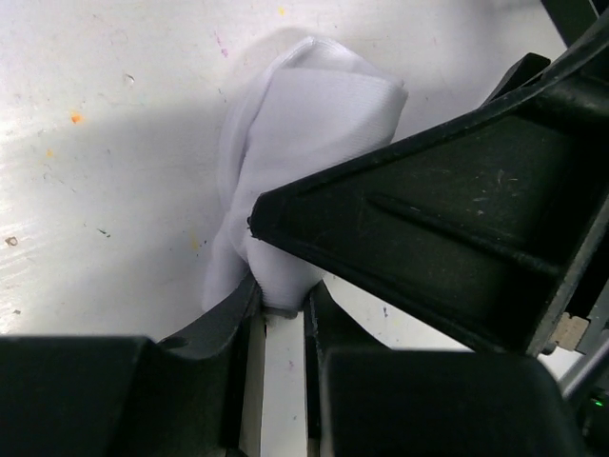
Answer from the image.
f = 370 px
| the point at (52, 288) depth | 121 mm. |
| nearer item, the point at (496, 300) vs the point at (100, 138) | The point at (496, 300). |
| which farther the point at (276, 241) vs the point at (121, 196) | The point at (121, 196). |
| the point at (66, 284) depth value | 123 mm. |
| spatial distance the point at (276, 241) to the point at (121, 196) | 62 mm. |
| the point at (120, 333) camera depth | 135 mm. |
